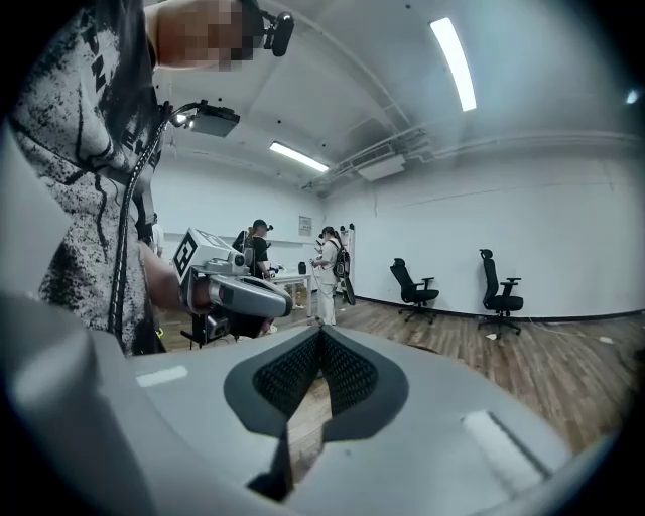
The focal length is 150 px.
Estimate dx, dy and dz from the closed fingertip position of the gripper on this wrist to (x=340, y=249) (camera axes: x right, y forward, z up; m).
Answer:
(0.247, 2.083, 0.102)

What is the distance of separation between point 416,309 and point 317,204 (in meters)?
3.898

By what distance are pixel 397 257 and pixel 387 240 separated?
0.450 metres

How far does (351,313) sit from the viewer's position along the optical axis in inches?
109.02

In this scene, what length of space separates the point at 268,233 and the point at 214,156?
84.61 inches

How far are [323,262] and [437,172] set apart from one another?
2.855 m

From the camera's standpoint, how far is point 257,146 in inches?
103.89

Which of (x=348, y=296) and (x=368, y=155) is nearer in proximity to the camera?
(x=348, y=296)

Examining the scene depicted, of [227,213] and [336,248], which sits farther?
[227,213]

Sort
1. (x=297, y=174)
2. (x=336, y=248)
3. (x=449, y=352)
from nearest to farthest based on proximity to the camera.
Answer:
1. (x=449, y=352)
2. (x=336, y=248)
3. (x=297, y=174)

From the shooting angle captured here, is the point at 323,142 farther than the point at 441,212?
Yes

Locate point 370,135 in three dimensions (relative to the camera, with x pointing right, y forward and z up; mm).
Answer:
(938, 2533, 2357)

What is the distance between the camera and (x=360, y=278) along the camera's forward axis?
3.763 meters

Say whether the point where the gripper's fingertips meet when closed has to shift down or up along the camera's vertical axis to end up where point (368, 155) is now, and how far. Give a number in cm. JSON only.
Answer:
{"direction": "up", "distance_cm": 194.2}

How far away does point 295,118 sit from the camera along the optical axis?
214.9cm

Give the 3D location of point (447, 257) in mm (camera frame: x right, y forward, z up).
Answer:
(2258, 2307, -86)

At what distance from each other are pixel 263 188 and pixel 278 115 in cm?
177.1

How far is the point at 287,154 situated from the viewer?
235.7 cm

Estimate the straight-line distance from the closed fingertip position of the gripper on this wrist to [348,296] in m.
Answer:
2.184

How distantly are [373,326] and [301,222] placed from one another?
319.3 centimetres

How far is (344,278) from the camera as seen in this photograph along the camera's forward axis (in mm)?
2173

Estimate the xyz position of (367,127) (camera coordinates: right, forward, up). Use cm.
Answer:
(82.6, 233.0, 237.0)

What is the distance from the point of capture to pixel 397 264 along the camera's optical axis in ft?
8.978

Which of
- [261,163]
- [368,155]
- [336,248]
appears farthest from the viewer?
[261,163]

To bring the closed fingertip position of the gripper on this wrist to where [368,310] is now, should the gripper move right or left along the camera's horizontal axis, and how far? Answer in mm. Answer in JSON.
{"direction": "right", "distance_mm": 914}

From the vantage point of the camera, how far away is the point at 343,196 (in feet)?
13.953

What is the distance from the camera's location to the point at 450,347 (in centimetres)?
130.9
